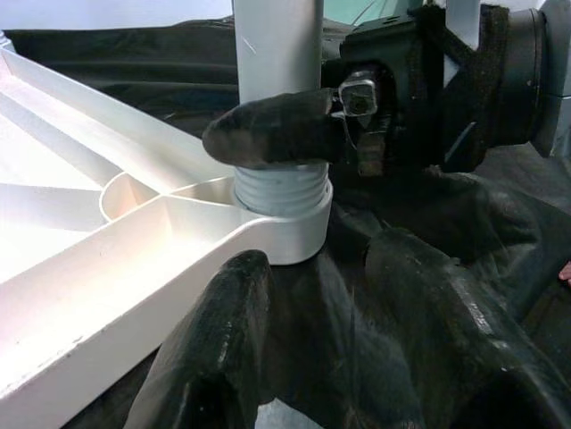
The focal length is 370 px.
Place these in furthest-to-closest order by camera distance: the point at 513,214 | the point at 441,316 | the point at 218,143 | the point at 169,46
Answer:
the point at 169,46 > the point at 513,214 > the point at 218,143 > the point at 441,316

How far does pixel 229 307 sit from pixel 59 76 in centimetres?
28.2

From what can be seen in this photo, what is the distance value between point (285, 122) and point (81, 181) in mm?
143

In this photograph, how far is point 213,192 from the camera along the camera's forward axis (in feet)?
0.57

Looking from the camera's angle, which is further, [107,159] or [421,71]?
[107,159]

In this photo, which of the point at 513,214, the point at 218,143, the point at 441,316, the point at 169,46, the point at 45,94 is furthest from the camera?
the point at 169,46

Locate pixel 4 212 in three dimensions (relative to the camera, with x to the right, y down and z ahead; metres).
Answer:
(-0.142, -0.001, 0.179)

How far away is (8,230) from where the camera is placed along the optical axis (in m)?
0.18

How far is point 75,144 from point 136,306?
0.471ft

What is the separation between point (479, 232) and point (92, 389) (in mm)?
182

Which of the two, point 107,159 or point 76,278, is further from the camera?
point 107,159

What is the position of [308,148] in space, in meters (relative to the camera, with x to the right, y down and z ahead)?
(0.007, -0.023, 0.128)

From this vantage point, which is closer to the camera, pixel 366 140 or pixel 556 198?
pixel 366 140

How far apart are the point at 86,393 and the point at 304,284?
0.293ft

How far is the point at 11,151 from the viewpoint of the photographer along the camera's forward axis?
0.22m

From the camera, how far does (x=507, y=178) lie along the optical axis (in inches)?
8.75

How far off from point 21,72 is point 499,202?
37.1 cm

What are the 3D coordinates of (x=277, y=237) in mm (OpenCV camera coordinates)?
(-5, 10, 159)

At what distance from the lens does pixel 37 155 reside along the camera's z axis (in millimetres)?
223

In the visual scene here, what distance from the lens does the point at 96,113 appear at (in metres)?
0.25

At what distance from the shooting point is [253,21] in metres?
0.12

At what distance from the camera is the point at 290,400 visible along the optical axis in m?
0.12

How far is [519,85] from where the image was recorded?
11.2cm
